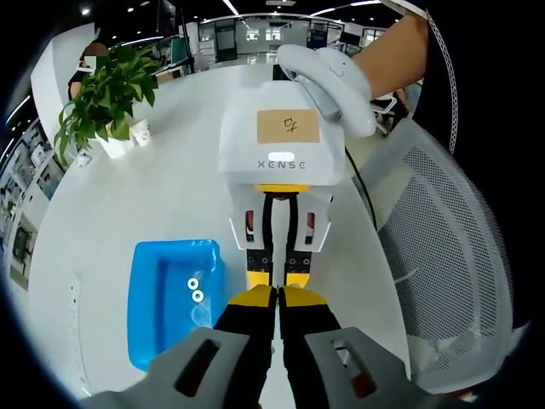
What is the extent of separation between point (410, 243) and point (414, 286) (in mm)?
71

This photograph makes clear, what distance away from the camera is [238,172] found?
76mm

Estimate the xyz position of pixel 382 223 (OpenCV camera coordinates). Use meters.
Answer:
(0.190, 0.033, 0.282)

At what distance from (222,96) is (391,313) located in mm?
815

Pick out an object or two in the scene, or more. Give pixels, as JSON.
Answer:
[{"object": "mesh chair", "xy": [443, 246]}]

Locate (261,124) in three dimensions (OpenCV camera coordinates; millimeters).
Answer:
(-6, -33, 70)

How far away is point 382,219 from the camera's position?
28.3 centimetres

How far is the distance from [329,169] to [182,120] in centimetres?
59.1

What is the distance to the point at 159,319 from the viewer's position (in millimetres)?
165

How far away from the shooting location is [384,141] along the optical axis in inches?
10.33

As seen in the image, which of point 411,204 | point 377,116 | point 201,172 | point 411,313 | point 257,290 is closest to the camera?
point 257,290

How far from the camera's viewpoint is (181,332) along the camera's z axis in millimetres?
160

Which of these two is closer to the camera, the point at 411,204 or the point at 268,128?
the point at 268,128

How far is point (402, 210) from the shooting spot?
9.86 inches

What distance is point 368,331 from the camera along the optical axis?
16.6 cm

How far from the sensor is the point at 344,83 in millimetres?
60

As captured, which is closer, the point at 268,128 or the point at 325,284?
the point at 268,128

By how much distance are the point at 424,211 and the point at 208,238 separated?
336 mm
